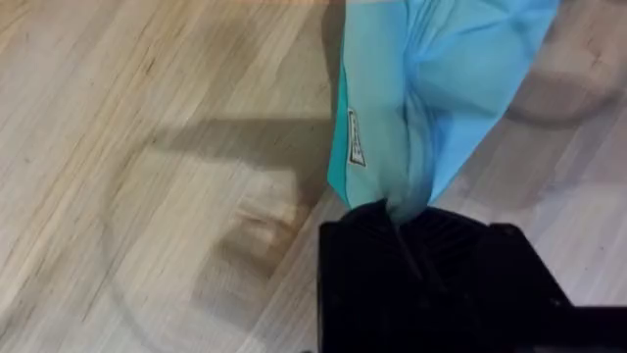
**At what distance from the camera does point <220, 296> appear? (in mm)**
249 mm.

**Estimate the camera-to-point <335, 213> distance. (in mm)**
255 mm.

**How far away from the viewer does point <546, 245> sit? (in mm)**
269 mm.

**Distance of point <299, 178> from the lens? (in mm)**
252 mm.

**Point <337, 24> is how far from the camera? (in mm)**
252 mm.

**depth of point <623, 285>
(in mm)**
276 mm.

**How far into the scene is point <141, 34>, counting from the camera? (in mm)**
242 mm.

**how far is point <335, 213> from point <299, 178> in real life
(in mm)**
36 mm.

